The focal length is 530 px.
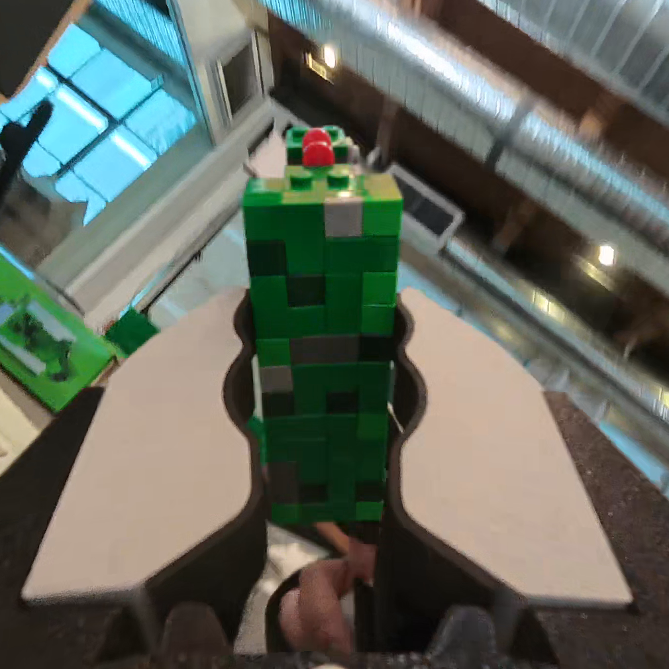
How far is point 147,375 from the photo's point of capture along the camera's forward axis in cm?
9.6

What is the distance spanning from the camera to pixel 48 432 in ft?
0.27

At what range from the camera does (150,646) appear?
0.07 metres

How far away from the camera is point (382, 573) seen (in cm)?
16.5

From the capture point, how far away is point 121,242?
14.326ft

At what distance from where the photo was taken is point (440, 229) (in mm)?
3958

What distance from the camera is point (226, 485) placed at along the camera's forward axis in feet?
0.25

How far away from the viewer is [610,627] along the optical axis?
60 millimetres

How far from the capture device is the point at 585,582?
6.5 centimetres
